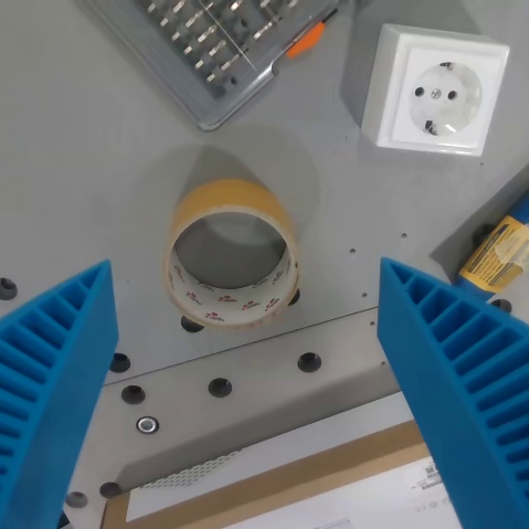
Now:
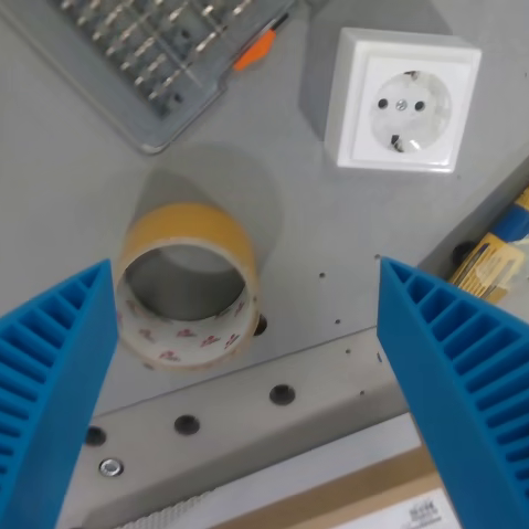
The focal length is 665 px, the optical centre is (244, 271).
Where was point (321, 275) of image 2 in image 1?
[352, 251]
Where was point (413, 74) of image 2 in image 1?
[449, 65]
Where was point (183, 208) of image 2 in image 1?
[231, 182]
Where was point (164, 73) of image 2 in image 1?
[222, 58]
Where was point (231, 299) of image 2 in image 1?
[269, 269]
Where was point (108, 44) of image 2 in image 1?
[175, 30]
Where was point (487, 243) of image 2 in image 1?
[506, 224]
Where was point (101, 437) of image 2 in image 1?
[140, 396]
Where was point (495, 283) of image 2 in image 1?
[512, 260]
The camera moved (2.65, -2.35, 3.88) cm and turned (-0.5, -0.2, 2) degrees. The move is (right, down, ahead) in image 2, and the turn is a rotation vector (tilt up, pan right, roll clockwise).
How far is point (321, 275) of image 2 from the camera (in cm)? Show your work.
Match in image 1: (352, 251)
Lens distortion: small
Corrected for the turn = (352, 251) rotated by (0.5, 0.2, -2) degrees = (354, 241)
Disparity in y = 241 - 275 = -34 px
Pixels from centre = 241 - 271 = -30 px
Depth = (focal length × move down - pixels from centre × move ahead) / disparity = (665 × (-2.35) - (-30) × 3.88) / (-34) = (-1562.75 - (-116.4)) / (-34) = -1446.35 / (-34) = 42.5 cm
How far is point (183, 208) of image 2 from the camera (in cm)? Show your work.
Match in image 1: (231, 182)
Lens distortion: small
Corrected for the turn = (231, 182) rotated by (0.5, 0.2, -2) degrees = (230, 177)
Disparity in x = 230 - 183 = 47 px
Pixels from centre = 230 - 244 = -14 px
Depth = (focal length × move right - pixels from centre × move ahead) / disparity = (665 × 2.65 - (-14) × 3.88) / 47 = (1762.25 - (-54.32)) / 47 = 1816.57 / 47 = 38.7 cm
